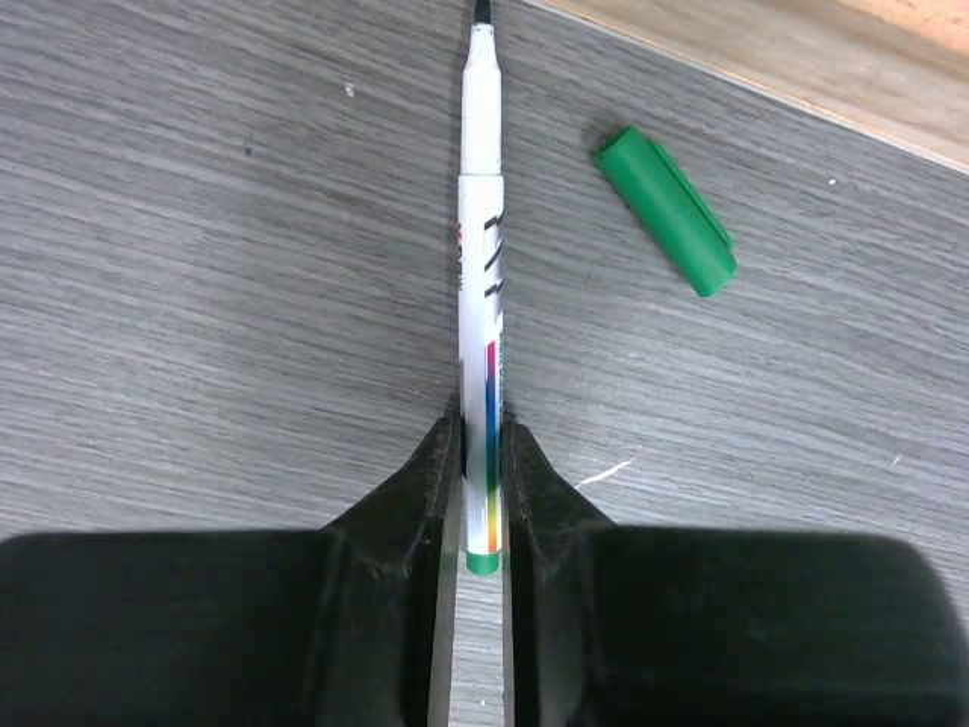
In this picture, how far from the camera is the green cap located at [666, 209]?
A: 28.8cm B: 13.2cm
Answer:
B
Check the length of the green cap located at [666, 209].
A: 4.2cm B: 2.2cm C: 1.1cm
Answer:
A
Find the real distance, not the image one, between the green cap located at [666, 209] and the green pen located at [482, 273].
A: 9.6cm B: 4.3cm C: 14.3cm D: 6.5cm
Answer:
B
